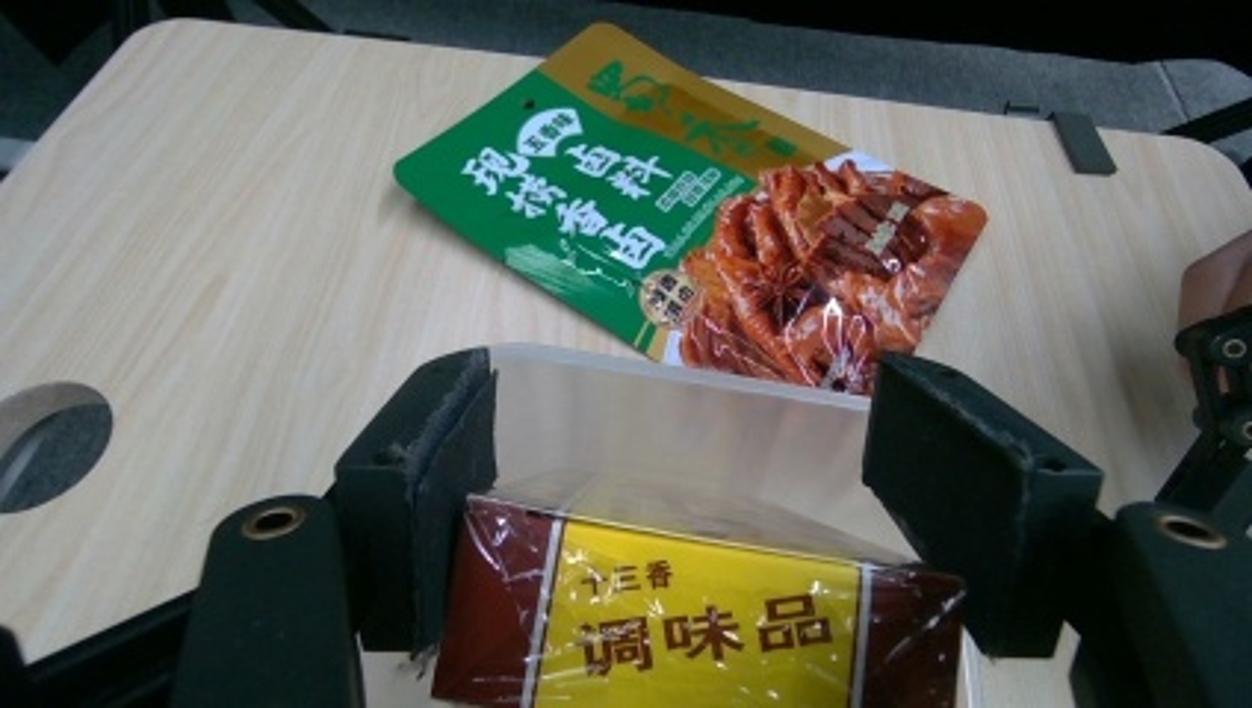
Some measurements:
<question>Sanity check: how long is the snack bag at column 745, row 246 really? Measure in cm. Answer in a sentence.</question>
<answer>End to end, the snack bag at column 745, row 246 spans about 22.7 cm.</answer>
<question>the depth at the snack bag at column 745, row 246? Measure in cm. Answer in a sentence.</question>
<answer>The camera is separated from the snack bag at column 745, row 246 by 27.5 cm.</answer>
